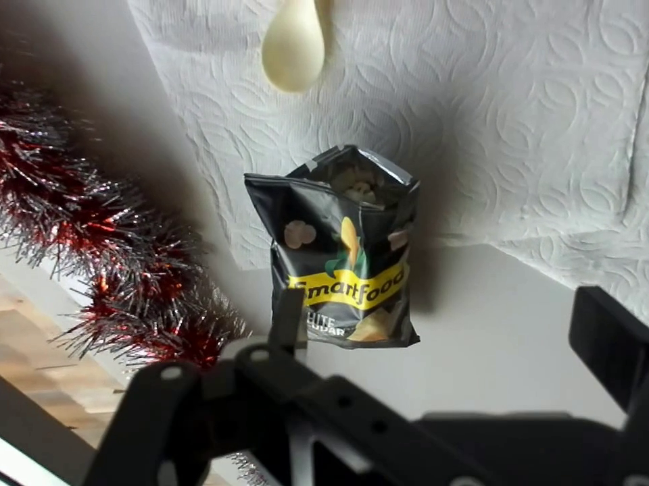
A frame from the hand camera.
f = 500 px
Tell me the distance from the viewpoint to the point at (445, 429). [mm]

92

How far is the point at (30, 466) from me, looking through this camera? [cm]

48.3

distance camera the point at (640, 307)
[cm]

37.6

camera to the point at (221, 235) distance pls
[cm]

37.1

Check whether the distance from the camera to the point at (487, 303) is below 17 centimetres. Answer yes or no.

no

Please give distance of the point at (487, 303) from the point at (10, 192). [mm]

339

